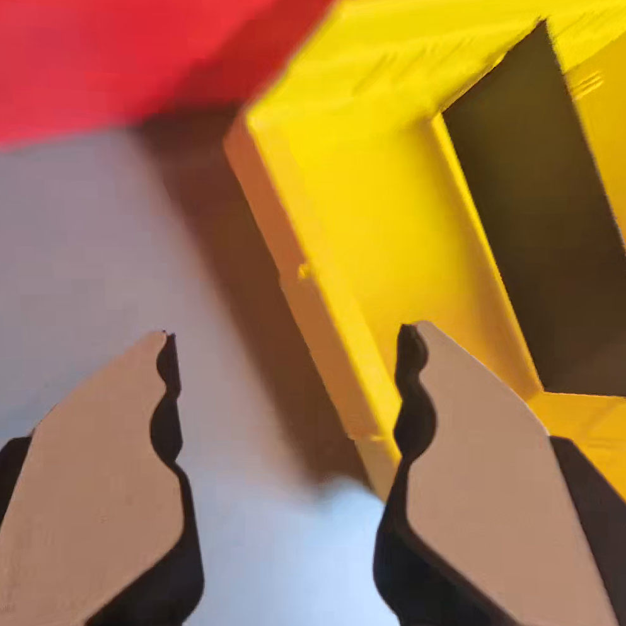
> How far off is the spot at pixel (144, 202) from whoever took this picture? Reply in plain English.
Seen from the camera, the spot at pixel (144, 202) lies at a depth of 22.9 cm.
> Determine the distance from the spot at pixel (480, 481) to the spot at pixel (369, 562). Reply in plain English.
The vector from the spot at pixel (480, 481) to the spot at pixel (369, 562) has a length of 19.9 cm.
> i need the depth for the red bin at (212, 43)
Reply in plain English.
The distance from the camera to the red bin at (212, 43) is 18.5 cm.
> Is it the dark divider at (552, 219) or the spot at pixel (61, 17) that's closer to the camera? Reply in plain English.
Of the two, the dark divider at (552, 219) and the spot at pixel (61, 17), the one nearest the camera is the spot at pixel (61, 17).
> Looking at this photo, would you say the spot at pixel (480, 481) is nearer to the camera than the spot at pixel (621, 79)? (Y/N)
Y
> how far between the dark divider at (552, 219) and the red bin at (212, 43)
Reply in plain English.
The 3D distance between the dark divider at (552, 219) and the red bin at (212, 43) comes to 19.1 cm.
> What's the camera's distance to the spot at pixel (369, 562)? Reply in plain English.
From the viewpoint of this photo, the spot at pixel (369, 562) is 25.1 cm away.
